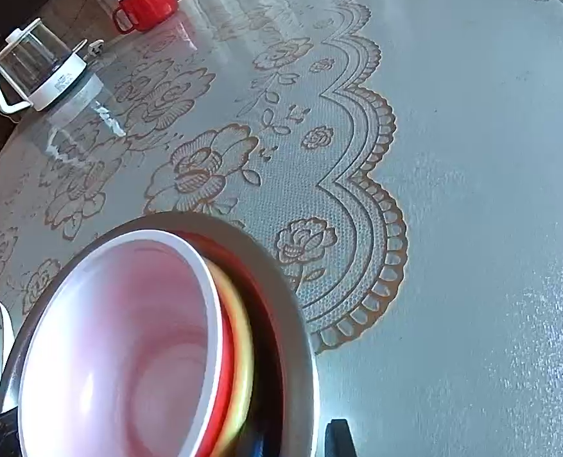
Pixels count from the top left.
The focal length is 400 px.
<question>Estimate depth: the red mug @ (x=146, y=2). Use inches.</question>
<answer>23.7</answer>
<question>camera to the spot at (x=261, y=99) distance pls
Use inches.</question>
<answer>11.9</answer>
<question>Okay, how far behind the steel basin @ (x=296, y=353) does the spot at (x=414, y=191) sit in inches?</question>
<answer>3.2</answer>
